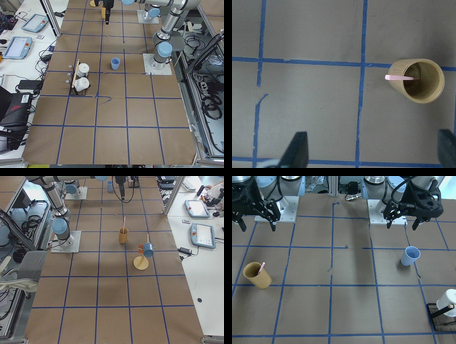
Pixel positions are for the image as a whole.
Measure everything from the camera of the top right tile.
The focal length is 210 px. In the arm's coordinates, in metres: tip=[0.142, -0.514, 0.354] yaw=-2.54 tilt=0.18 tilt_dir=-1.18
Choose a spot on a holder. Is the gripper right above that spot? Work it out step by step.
Holder: pixel (428, 84)
Going straight down, the gripper lands at: (355, 92)
Gap right in the picture ≈ 0.152 m
Gap up in the picture ≈ 0.017 m
Picture right, in the arm's axes = (cos(yaw), sin(yaw)) = (cos(-2.54), sin(-2.54)) = (-0.824, -0.566)
Picture up, in the arm's axes = (-sin(yaw), cos(yaw)) = (0.566, -0.824)
Move = gap right * picture right + gap up * picture up = 0.152 * (-0.824, -0.566) + 0.017 * (0.566, -0.824) = (-0.116, -0.100) m
New position = tip + move = (0.142, -0.514) + (-0.116, -0.100) = (0.026, -0.614) m
Length of the move = sqrt((-0.116)^2 + (-0.100)^2) = 0.153 m
Lined up (within 0.02 m)? 0.153 >= 0.02, so no
